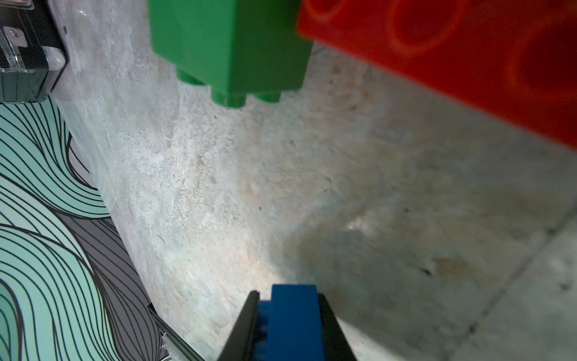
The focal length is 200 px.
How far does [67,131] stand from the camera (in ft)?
1.086

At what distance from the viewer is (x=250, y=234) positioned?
0.376 feet

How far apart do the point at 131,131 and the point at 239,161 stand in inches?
5.27

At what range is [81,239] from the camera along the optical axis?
0.347 metres

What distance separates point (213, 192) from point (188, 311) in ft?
0.704

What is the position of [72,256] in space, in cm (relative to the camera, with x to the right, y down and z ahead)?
(-35.5, 11.3, 33.7)

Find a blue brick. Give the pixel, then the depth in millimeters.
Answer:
(293, 322), 70 millimeters

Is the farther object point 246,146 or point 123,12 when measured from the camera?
point 123,12

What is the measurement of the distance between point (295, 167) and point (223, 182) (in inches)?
2.02

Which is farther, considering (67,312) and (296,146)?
(67,312)

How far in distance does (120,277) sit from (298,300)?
0.454 metres

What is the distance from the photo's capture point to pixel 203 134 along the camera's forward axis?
0.110 m

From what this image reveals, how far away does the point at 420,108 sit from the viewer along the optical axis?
0.050m

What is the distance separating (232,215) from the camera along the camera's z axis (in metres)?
0.119

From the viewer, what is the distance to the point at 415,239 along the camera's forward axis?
62 mm

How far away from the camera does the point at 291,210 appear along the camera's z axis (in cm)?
8.9

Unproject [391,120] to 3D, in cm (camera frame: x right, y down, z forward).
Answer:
(2.9, -1.6, 5.5)

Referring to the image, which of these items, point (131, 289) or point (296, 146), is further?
point (131, 289)
